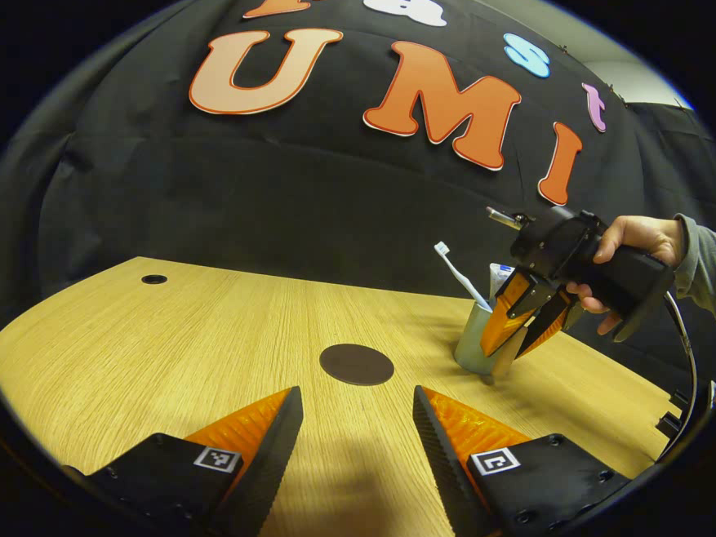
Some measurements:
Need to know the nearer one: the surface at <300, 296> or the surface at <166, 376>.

surface at <166, 376>

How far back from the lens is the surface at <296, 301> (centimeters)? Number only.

48.7

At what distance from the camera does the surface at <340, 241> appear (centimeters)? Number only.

56.4

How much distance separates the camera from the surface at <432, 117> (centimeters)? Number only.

46.6

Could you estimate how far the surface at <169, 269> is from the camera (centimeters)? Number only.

44.4

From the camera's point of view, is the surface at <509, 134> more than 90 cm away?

No

